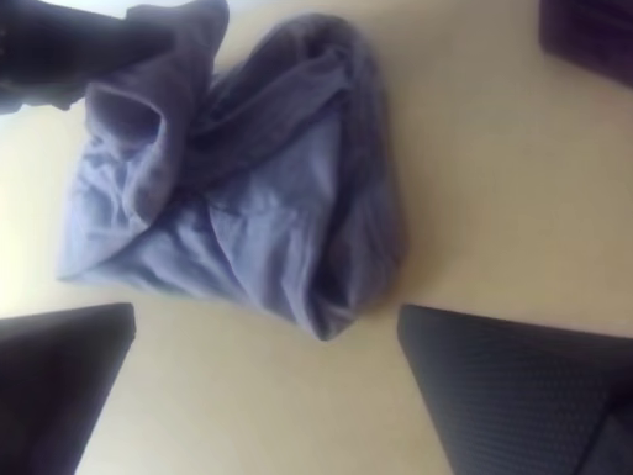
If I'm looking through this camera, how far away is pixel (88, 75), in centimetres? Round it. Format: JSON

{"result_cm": 18}

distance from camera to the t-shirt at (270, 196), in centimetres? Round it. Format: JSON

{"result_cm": 25}

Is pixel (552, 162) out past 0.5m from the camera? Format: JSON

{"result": false}

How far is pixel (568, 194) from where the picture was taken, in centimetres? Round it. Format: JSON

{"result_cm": 21}

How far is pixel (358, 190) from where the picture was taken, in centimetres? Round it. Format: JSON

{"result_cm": 24}

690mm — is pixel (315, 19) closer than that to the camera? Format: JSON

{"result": true}

